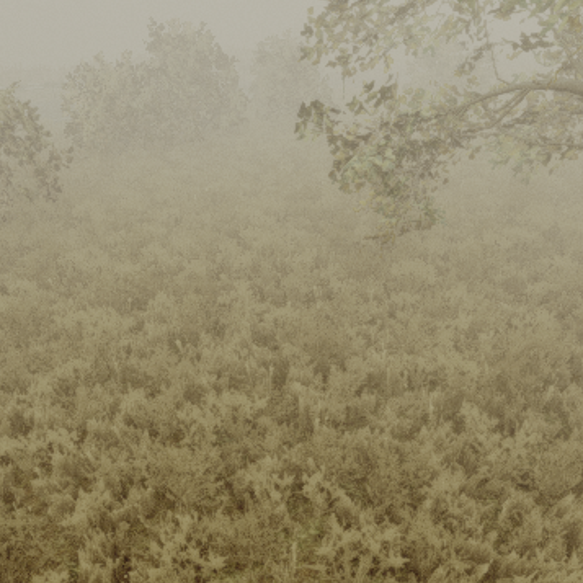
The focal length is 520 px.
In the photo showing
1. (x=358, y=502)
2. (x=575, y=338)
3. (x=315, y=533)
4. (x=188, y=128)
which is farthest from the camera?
(x=188, y=128)

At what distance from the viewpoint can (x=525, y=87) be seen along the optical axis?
723 cm

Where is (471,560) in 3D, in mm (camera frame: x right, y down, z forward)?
(1352, 2066, 3948)

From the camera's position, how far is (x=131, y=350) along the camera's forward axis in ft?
22.0

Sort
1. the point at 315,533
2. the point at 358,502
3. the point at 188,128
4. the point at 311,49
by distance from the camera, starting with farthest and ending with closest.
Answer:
the point at 188,128
the point at 311,49
the point at 358,502
the point at 315,533

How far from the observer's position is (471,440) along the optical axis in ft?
17.2

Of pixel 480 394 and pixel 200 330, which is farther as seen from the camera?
pixel 200 330

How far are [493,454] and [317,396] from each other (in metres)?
1.76

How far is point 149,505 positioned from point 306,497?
1.45m

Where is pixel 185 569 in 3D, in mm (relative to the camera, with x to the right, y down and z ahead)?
(-857, 2245, 3910)

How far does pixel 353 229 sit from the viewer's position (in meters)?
10.2

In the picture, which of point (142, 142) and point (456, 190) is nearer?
point (456, 190)

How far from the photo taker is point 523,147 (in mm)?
8187

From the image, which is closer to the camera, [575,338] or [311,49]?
[575,338]

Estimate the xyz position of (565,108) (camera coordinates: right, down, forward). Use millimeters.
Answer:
(3682, -2425, 8022)

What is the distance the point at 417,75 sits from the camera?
21.4 metres

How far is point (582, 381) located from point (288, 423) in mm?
3453

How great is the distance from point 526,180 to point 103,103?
37.8 ft

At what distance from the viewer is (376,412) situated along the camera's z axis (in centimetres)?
588

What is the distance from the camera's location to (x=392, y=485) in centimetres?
436

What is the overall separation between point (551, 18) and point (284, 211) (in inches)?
283

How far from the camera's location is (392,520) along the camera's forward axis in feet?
14.8
